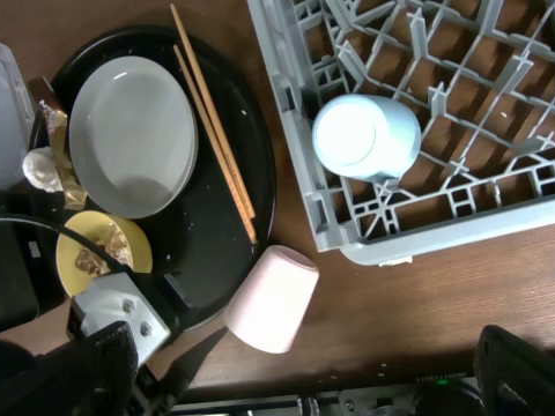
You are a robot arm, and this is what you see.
Query: Checking alignment with the yellow bowl at column 88, row 223: does the arm go left or right?
Result: left
Query: how much further forward from the jaw tips to the yellow bowl at column 88, row 223
In mm, please.
Result: 330 mm
